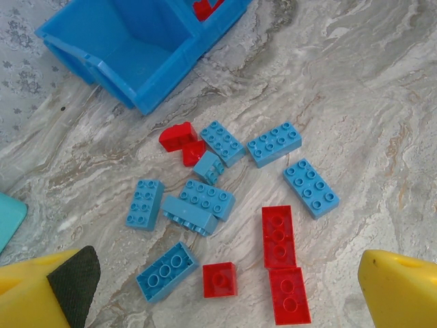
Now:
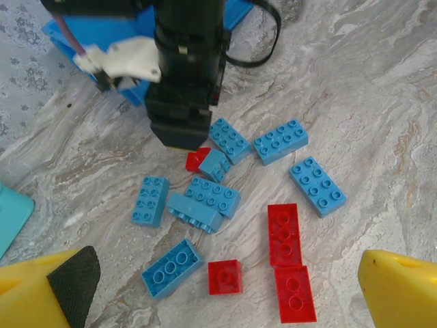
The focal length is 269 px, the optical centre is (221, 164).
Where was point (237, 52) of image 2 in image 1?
[231, 55]
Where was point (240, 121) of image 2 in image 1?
[234, 123]
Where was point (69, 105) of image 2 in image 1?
[62, 108]
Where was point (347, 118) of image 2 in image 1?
[339, 120]
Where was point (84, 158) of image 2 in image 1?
[78, 162]
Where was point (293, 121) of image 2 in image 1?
[287, 124]
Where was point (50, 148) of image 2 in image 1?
[44, 152]
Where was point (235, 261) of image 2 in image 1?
[229, 263]
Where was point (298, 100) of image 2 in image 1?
[291, 103]
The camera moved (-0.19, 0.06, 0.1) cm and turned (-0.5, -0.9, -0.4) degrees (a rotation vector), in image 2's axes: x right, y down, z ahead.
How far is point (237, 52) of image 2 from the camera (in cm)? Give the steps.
Match in image 1: (231, 55)
Lens distortion: small
Without the rotation = (231, 55) rotated by (0.5, 0.9, 0.4) degrees = (236, 52)
Parallax in x = 236 - 237 = -1 px, too small to triangulate
Estimated depth: about 45.6 cm
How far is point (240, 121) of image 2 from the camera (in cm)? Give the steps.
Match in image 1: (234, 123)
Lens distortion: small
Without the rotation = (234, 123) rotated by (0.5, 0.9, 0.4) degrees = (239, 121)
Parallax in x = 239 - 240 = -1 px, too small to triangulate
Estimated depth: about 38.7 cm
